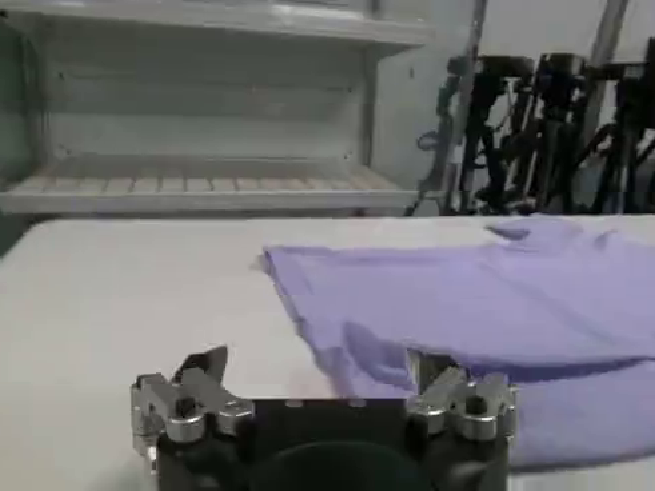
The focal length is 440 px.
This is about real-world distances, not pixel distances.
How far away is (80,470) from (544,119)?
4.776ft

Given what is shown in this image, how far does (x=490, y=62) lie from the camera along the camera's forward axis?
3.820ft

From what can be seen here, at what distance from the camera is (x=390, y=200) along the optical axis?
1.060 m

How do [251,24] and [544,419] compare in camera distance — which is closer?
[544,419]

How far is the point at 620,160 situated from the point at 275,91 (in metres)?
1.071

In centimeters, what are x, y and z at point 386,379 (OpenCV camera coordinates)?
(3.9, 9.0, 30.0)

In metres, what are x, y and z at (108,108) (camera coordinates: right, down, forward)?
(-0.583, -0.364, 1.126)

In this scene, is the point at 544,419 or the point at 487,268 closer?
the point at 544,419

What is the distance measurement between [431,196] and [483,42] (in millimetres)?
921

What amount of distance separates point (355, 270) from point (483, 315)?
5.31 inches

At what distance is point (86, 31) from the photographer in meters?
1.055

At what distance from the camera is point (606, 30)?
5.942ft

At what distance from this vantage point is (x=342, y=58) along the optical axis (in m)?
1.281

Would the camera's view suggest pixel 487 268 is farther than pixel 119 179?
No

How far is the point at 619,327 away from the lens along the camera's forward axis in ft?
1.329

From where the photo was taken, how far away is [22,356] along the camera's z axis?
0.281m

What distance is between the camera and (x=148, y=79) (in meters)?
1.136

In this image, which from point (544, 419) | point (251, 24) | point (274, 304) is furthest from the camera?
point (251, 24)

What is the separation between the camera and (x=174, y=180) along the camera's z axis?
3.320 ft

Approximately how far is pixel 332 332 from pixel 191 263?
0.602ft

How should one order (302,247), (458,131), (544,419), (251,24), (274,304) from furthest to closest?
(458,131)
(251,24)
(302,247)
(274,304)
(544,419)

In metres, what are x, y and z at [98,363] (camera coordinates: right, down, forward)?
(-0.156, 0.080, 0.285)

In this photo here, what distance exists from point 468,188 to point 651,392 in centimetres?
97.2
